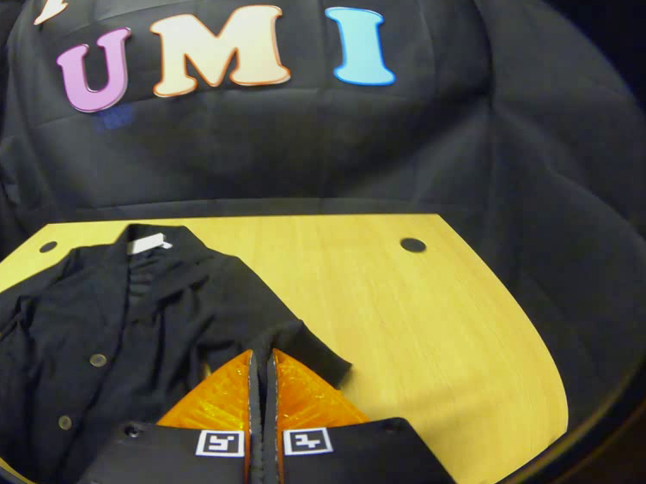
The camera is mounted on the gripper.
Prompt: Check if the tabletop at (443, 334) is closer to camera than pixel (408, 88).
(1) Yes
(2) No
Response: (1) Yes

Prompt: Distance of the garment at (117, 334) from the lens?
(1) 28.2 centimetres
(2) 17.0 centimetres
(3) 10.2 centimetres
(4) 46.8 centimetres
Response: (1) 28.2 centimetres

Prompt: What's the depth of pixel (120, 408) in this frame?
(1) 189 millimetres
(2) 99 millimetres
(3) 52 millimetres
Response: (1) 189 millimetres

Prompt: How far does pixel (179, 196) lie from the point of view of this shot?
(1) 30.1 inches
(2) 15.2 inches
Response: (1) 30.1 inches

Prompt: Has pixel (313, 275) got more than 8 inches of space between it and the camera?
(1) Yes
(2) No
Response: (1) Yes

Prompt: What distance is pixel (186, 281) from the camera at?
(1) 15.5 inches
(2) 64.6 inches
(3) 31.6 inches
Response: (1) 15.5 inches

